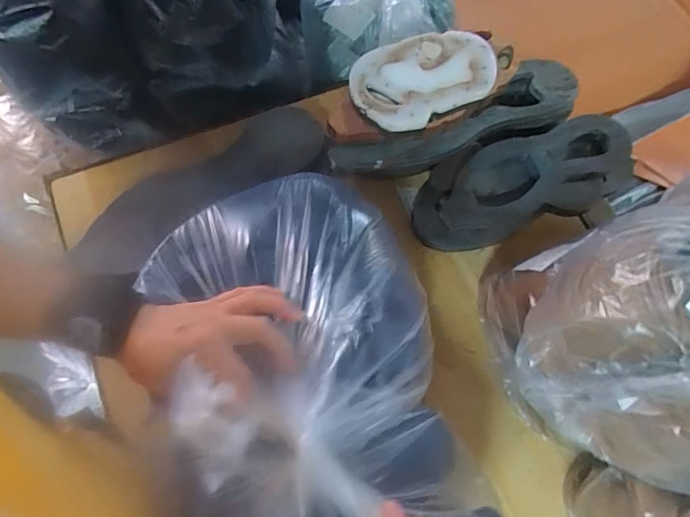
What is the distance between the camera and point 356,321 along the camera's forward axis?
335mm

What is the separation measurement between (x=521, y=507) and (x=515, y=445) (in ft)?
0.20

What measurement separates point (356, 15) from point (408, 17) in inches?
3.76

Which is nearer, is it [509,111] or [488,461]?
[488,461]

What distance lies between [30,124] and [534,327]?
2.391 feet

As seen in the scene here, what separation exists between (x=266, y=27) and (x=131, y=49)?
0.16 m

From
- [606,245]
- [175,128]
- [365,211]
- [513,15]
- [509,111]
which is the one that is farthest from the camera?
[513,15]

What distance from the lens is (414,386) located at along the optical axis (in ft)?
1.20

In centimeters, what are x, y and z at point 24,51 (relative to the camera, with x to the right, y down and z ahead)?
(-34.4, -22.2, 47.3)

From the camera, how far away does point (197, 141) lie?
586mm

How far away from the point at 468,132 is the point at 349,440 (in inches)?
14.93

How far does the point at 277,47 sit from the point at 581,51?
3.683ft

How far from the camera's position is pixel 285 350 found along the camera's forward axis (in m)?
0.34

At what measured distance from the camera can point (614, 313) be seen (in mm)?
301

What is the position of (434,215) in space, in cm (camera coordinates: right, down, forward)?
(11.1, -5.2, 54.4)

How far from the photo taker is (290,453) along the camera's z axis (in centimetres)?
30.9

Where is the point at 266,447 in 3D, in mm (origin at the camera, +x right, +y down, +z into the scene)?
(-56, 133, 312)

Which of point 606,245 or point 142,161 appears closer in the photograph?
point 606,245

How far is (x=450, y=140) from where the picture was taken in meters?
0.52

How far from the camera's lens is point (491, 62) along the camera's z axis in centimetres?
46.7

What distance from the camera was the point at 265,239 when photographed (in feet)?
1.35

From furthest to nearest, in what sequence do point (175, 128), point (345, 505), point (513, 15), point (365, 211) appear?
1. point (513, 15)
2. point (175, 128)
3. point (365, 211)
4. point (345, 505)

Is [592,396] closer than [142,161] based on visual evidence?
Yes
